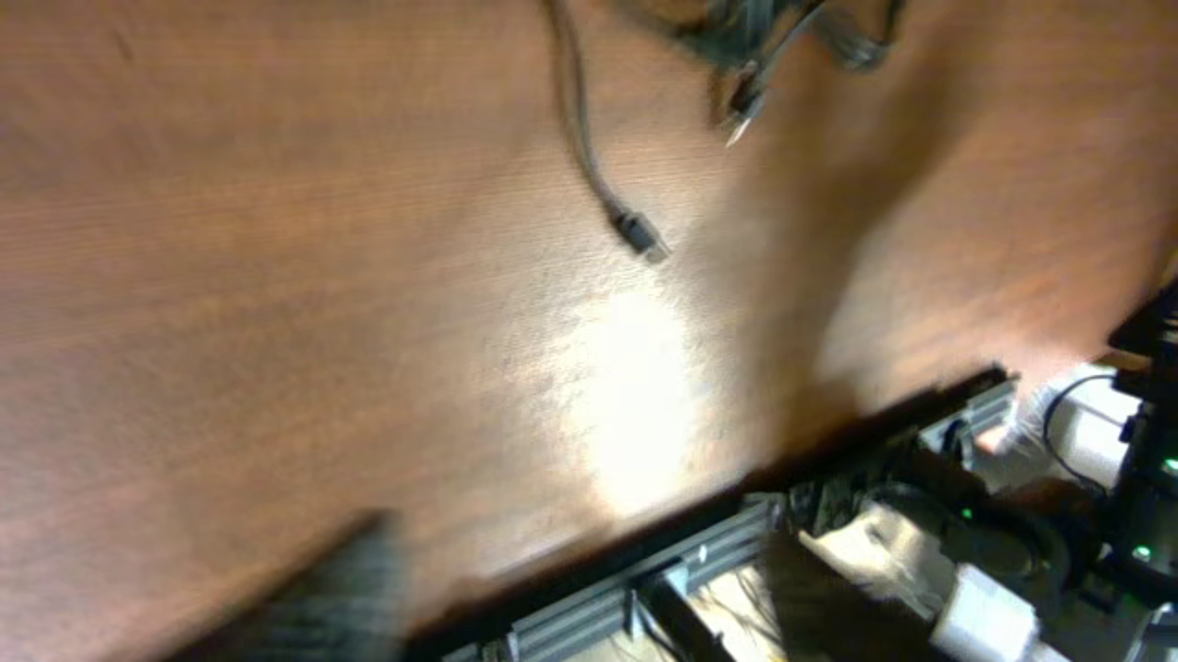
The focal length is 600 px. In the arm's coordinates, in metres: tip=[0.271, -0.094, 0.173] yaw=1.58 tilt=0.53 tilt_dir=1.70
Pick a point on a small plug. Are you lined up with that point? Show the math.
Small plug: pixel (635, 228)
Going straight down, the gripper lands at: (362, 261)
Error right in the picture ≈ 0.134 m
Error up in the picture ≈ 0.000 m
Picture right, in the arm's axes = (cos(yaw), sin(yaw)) = (cos(1.58), sin(1.58)) = (-0.009, 1.000)
Picture up, in the arm's axes = (-sin(yaw), cos(yaw)) = (-1.000, -0.009)
Move = error right × picture right + error up × picture up = 0.134 × (-0.009, 1.000) + 0.000 × (-1.000, -0.009) = (-0.001, 0.134) m
Goal = tip + move = (0.271, -0.094) + (-0.001, 0.134) = (0.270, 0.040) m
Distance to move = √((-0.001)² + 0.134²) = 0.134 m
Lined up (within 0.02 m)? 0.134 ≥ 0.02, so no
